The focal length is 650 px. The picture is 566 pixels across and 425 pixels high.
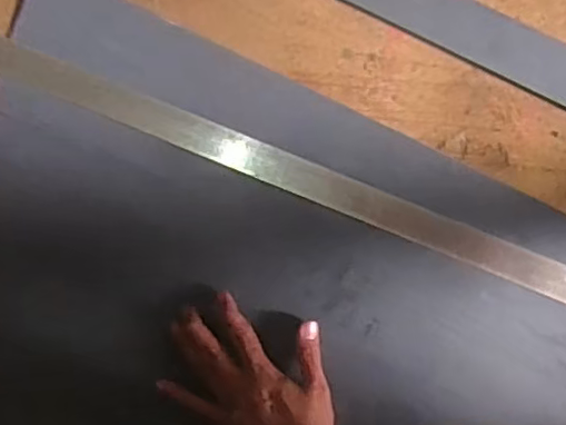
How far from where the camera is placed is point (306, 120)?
1.957 ft

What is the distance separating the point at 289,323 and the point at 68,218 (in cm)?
21.7

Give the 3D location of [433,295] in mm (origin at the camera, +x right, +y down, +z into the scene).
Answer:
(136, 75, 566)

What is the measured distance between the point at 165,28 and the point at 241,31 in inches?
2.72

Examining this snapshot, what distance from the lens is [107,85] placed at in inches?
25.03

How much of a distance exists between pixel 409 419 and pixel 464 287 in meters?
0.130

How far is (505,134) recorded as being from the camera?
1.855 feet

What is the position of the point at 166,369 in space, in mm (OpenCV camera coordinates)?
(-104, 146, 610)

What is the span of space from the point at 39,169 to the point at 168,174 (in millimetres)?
108

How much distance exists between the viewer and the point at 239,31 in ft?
2.013

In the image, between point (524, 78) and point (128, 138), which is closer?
point (524, 78)

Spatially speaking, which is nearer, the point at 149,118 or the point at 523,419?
the point at 523,419

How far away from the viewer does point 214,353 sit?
573 mm

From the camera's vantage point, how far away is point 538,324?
547 mm

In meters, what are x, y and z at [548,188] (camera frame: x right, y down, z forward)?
(0.239, -0.023, 0.555)

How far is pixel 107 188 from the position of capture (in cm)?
63.2

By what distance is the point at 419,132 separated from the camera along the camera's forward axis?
0.578 meters

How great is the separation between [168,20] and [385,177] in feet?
0.782

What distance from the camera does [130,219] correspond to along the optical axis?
2.083ft

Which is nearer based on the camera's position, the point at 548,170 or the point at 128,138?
the point at 548,170

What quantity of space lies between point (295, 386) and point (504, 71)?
0.334m
